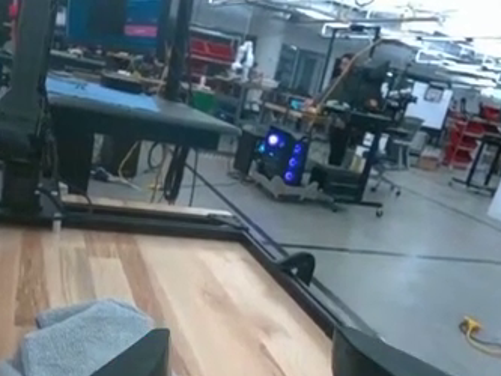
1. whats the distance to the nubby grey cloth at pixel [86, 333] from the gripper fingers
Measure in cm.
35
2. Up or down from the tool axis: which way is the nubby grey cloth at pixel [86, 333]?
down
